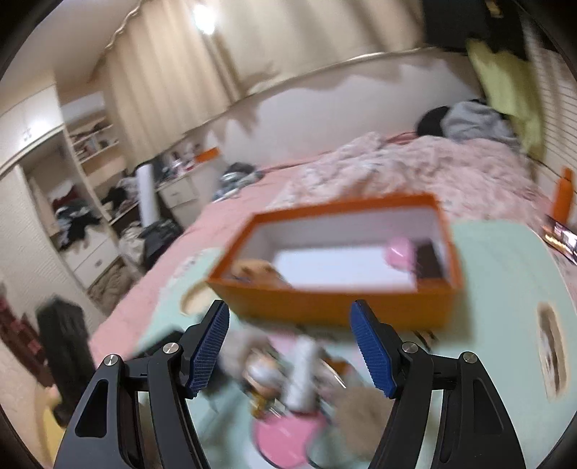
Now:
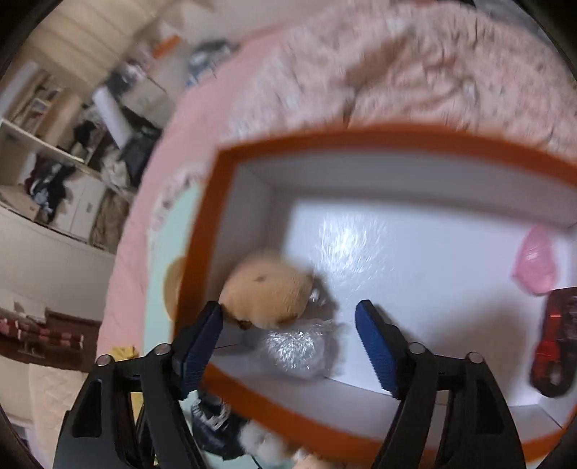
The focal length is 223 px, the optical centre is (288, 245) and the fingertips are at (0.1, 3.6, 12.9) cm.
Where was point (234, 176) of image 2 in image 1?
[253, 232]
